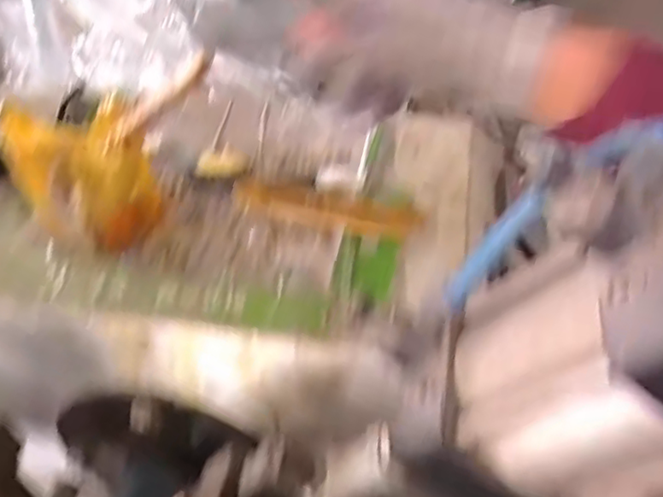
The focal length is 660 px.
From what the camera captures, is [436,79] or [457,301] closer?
[457,301]

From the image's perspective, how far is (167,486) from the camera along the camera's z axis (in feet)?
1.592

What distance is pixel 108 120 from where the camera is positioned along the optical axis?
0.445 metres

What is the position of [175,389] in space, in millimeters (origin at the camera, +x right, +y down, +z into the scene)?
(-107, 97, 449)

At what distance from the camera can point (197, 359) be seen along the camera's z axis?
428mm

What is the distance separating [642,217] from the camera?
0.652 feet

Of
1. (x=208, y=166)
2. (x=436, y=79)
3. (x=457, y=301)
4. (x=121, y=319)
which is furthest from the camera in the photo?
(x=208, y=166)

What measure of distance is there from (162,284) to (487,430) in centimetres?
26.8

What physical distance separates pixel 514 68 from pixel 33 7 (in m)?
1.877

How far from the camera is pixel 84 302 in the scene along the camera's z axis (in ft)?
1.409

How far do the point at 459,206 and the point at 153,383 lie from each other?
0.840 feet

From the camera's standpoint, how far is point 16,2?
1887mm

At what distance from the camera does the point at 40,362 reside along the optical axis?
18.46 inches

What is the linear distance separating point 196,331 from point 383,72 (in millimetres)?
195

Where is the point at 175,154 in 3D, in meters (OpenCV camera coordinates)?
(-0.132, -0.080, 0.554)

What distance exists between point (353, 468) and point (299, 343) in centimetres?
10.3

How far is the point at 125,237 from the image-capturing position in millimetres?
445

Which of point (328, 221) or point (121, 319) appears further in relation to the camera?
point (328, 221)

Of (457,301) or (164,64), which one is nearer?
(457,301)

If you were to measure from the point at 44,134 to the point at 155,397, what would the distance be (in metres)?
0.195

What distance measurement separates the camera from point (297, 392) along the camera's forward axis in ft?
1.424

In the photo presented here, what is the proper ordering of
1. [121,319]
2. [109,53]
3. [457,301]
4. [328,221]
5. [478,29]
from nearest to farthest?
1. [457,301]
2. [478,29]
3. [121,319]
4. [328,221]
5. [109,53]

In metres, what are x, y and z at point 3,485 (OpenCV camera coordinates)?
(-0.189, 0.137, 0.376)
